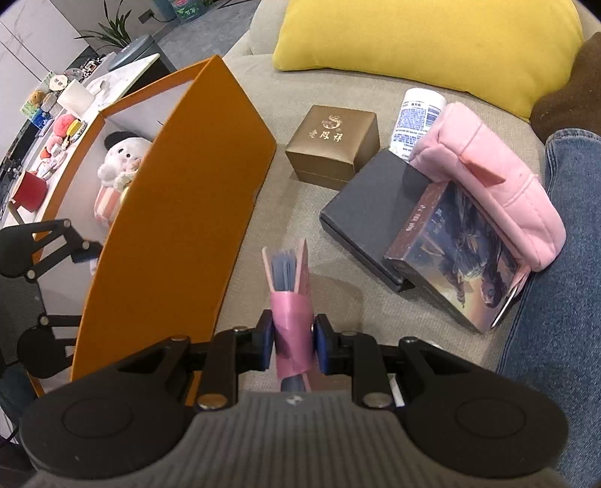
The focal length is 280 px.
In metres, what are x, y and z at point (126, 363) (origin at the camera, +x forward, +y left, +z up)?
(0.067, 0.049, -0.032)

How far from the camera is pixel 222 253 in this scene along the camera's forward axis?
213mm

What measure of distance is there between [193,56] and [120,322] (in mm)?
1860

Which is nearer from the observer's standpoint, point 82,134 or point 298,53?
point 298,53

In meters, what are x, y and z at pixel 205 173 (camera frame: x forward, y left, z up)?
(0.183, 0.062, 0.055)

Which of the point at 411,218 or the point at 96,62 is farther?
the point at 96,62

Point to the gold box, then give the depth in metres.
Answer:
(332,145), 0.193 metres

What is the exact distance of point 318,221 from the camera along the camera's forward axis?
22.4cm

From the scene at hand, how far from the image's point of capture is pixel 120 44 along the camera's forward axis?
1.45 meters

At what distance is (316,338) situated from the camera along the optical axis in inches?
4.72

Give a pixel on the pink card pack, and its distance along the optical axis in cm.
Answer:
[291, 300], 12.4 cm

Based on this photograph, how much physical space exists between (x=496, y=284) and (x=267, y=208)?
18.9cm

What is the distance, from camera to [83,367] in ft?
0.36

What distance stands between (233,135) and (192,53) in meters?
1.83

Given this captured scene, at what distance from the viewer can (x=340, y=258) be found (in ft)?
0.68

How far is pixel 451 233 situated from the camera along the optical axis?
0.447 feet

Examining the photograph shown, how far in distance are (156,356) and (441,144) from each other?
14.8 centimetres

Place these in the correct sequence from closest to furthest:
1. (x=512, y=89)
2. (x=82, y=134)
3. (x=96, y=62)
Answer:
1. (x=512, y=89)
2. (x=82, y=134)
3. (x=96, y=62)

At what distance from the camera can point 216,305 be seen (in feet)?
0.70

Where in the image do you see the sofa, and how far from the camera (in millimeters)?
[297, 210], 234 millimeters
